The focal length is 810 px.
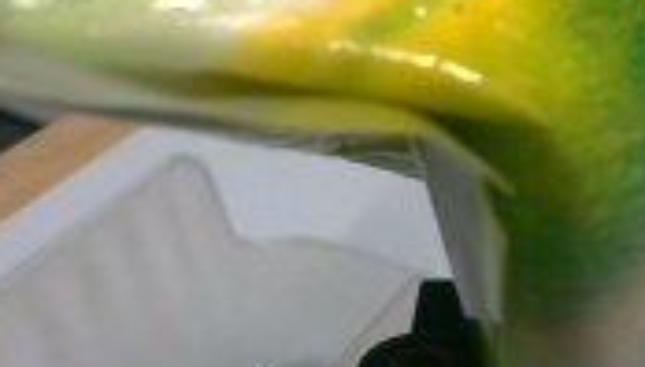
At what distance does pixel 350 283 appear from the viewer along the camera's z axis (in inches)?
10.34

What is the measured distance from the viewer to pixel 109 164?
1.300 ft

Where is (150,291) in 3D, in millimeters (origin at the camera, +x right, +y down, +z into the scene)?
(-45, 29, 231)

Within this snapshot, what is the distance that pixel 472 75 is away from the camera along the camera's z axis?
0.166 ft

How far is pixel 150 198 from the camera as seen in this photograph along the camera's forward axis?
0.227 meters

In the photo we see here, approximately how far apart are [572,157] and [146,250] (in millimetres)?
188

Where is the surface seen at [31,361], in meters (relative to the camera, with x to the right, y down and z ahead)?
(-0.066, 0.042, 0.205)

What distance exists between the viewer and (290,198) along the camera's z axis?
36.4 cm

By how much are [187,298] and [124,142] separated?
0.184m

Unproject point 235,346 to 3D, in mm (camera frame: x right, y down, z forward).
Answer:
(-26, 51, 263)

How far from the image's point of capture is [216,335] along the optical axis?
10.03 inches

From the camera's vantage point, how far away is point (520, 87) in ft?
0.166

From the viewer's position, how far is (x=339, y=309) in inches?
10.60

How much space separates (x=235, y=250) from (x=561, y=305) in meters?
0.205

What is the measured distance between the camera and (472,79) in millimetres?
51
